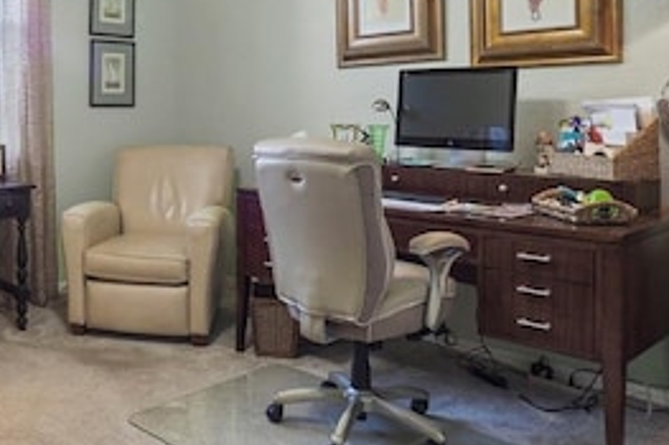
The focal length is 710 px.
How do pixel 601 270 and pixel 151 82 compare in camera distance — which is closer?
pixel 601 270

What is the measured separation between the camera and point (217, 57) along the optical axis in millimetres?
4363

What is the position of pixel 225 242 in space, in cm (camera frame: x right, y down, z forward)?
(-60, 10, 385)

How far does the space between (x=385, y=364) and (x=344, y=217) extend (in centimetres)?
132

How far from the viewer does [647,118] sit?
3.02 meters

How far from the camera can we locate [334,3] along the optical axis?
382 centimetres

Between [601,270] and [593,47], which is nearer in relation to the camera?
[601,270]

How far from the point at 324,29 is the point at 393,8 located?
1.43 ft

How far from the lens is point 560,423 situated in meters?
3.04

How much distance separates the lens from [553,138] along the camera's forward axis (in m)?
3.27

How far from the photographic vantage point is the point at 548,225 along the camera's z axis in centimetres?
265

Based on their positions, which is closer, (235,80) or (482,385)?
(482,385)

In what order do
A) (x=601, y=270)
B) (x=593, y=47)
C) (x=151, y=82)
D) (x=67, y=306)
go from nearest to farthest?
(x=601, y=270) → (x=593, y=47) → (x=67, y=306) → (x=151, y=82)

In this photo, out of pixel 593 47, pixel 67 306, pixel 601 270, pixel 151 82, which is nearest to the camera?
pixel 601 270

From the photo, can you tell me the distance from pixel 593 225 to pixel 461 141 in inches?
27.7

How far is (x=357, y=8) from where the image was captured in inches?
147

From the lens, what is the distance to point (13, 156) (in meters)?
3.65

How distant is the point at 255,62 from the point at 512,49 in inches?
59.2

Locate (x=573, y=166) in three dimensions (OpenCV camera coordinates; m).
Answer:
(0.83, -0.24, 2.94)

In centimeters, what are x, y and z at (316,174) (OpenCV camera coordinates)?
(-7, -16, 233)

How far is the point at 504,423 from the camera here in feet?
9.83

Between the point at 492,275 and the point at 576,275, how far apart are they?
0.27 meters

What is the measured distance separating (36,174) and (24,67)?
609 millimetres
